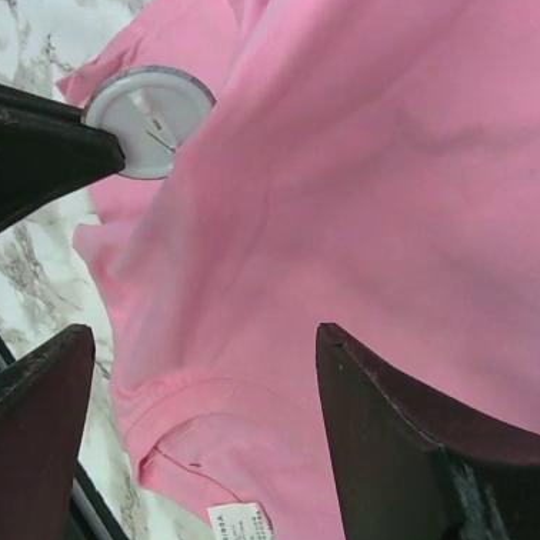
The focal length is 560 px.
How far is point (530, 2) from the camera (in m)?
0.193
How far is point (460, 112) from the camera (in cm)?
20.7
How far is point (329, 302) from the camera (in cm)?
24.2
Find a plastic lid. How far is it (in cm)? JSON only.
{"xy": [153, 106], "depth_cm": 16.9}
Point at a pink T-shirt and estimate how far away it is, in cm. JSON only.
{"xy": [429, 166], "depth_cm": 21.5}
